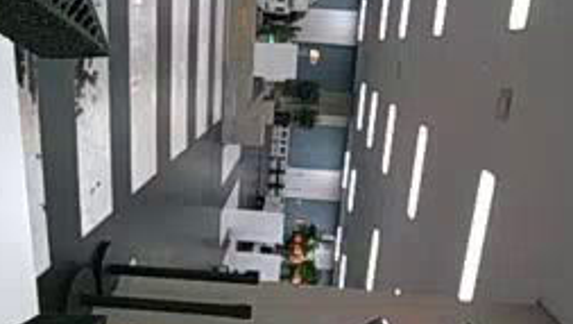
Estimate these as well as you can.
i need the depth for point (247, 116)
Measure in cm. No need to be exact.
697
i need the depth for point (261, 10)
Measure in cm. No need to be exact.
884
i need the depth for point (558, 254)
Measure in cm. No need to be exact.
296
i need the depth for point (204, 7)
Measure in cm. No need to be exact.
497
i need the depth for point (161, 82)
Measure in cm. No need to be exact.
368
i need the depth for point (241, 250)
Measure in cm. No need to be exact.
772
